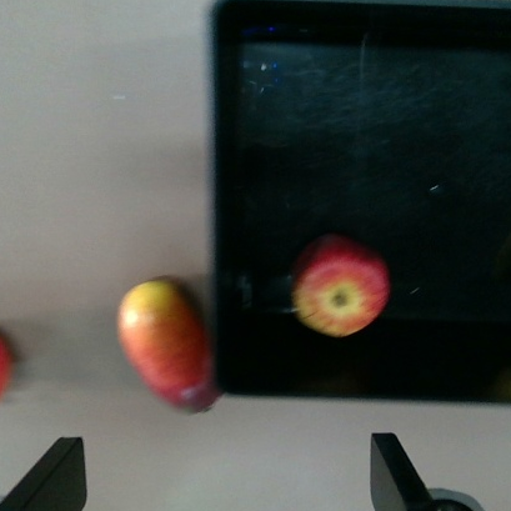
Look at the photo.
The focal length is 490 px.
Input: Let me know the depth of the mango. Report lengths in meters. Leave out the unit.
Output: 0.374
Input: Relative to my gripper, is the mango on the left or the right?
Output: left
